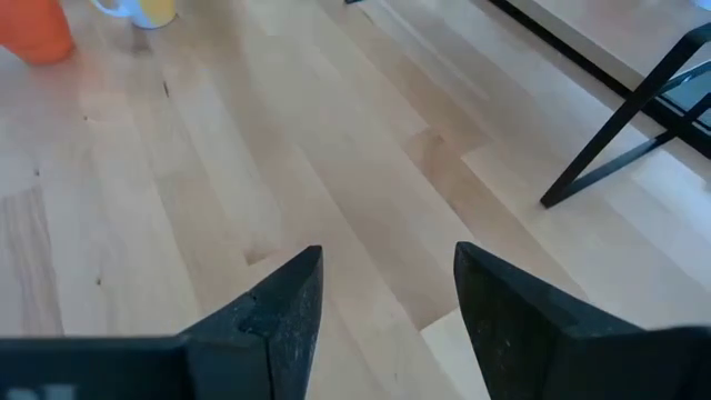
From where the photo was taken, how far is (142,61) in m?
0.438

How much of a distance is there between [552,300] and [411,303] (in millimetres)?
227

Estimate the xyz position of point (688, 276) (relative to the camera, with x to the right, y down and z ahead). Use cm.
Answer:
(28.6, 6.4, 30.8)

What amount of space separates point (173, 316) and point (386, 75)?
0.343 metres

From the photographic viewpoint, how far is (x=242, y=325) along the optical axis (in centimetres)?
6.1

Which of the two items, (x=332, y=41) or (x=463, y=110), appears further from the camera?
(x=332, y=41)

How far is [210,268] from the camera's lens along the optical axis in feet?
0.978

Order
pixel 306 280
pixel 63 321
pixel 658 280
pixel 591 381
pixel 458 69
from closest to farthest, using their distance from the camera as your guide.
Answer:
pixel 591 381, pixel 306 280, pixel 63 321, pixel 658 280, pixel 458 69

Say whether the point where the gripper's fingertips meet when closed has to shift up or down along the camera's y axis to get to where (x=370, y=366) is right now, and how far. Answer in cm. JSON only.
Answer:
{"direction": "down", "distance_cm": 10.1}

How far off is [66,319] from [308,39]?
39.8cm

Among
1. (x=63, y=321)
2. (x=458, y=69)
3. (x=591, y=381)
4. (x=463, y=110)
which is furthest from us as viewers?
(x=458, y=69)

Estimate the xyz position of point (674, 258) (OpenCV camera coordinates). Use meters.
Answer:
(0.283, 0.050, 0.317)

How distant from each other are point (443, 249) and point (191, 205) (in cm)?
23.1

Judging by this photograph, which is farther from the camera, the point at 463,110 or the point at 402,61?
the point at 402,61

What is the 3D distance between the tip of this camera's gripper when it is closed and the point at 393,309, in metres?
0.189

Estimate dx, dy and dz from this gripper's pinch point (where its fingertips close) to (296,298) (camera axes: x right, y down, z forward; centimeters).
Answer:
(-2.3, 0.1, -3.7)

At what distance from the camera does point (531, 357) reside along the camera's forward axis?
2.69 inches

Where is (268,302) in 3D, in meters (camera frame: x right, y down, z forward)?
(-0.017, 0.019, 0.069)

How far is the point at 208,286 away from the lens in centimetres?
29.0

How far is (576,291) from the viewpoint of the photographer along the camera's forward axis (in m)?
0.298

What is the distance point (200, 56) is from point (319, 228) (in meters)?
0.290

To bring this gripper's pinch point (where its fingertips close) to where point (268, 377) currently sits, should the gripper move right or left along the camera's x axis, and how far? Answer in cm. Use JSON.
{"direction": "left", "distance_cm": 2.5}

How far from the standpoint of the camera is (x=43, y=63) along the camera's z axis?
0.425m

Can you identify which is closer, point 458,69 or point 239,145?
point 239,145

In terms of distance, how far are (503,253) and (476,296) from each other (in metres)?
0.246

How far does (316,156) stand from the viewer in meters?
0.368

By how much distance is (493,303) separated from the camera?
8.2 cm
